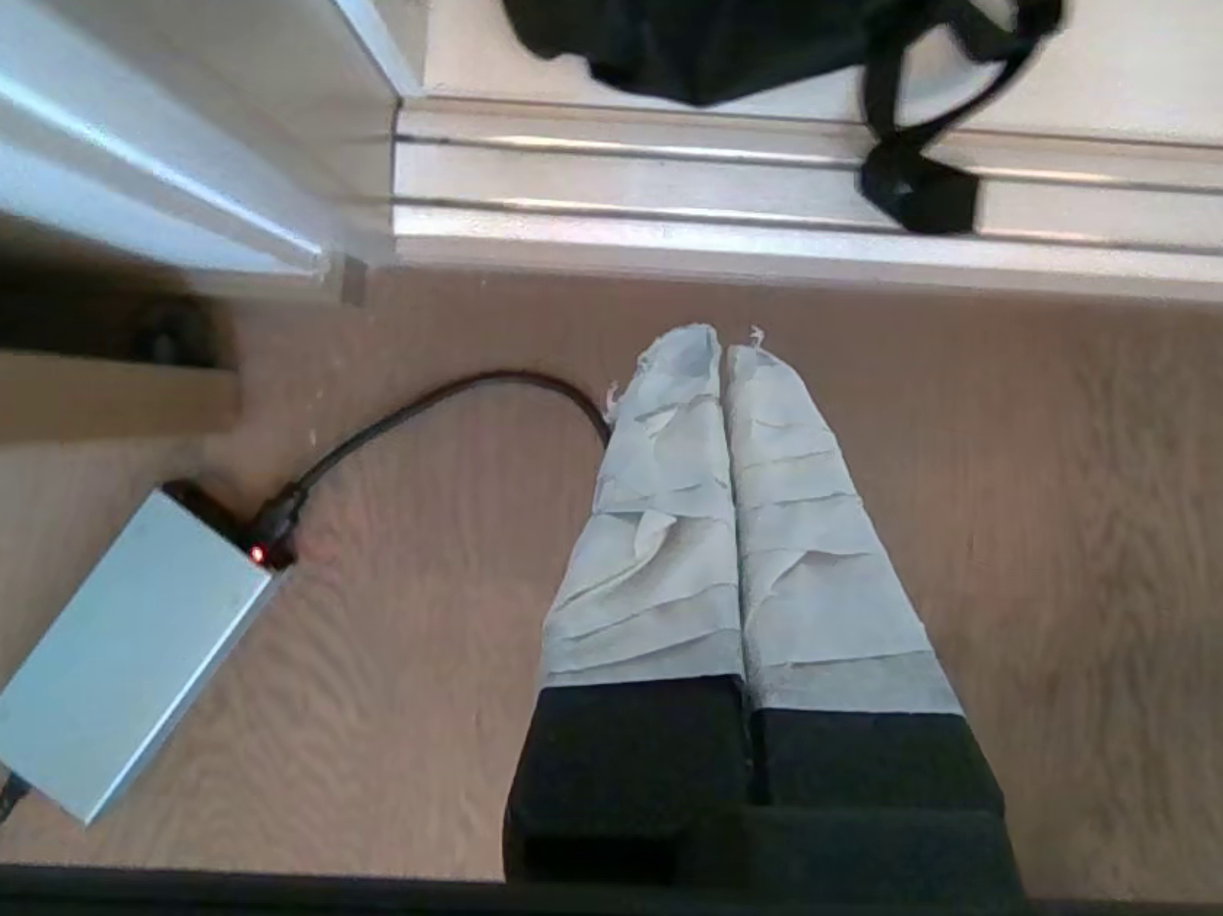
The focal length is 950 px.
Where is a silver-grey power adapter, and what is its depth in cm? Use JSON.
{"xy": [98, 695], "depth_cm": 64.8}
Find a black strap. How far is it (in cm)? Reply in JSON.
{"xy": [915, 188], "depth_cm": 62.0}
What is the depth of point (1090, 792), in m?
0.720
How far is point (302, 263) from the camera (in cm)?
62.0
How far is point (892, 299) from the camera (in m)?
0.724
